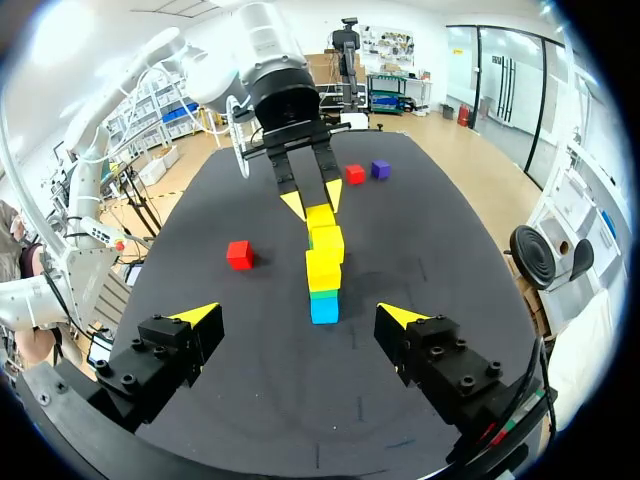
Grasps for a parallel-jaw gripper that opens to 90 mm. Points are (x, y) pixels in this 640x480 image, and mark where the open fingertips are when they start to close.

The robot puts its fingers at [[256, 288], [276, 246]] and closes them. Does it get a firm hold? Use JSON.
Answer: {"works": false, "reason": "misses"}

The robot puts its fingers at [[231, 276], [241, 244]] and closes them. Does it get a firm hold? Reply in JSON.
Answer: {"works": true}

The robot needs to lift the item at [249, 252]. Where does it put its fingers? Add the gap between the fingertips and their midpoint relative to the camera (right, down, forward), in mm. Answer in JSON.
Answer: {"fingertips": [[223, 263], [262, 258]], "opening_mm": 63, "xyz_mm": [-97, 42, 306]}

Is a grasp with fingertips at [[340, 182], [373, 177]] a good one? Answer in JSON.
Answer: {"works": true}

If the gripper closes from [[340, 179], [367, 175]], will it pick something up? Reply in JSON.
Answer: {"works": true}

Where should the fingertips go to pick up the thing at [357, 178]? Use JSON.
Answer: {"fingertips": [[341, 176], [369, 178]]}

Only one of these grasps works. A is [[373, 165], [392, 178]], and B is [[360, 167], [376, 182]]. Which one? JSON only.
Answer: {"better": "A", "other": "misses"}

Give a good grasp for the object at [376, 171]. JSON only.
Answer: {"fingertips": [[368, 166], [385, 180]]}

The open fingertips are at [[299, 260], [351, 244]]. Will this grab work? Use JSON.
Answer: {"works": true}

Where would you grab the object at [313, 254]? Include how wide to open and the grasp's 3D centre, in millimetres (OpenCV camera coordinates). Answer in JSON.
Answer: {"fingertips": [[304, 259], [351, 255]], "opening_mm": 53, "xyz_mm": [23, 27, 232]}

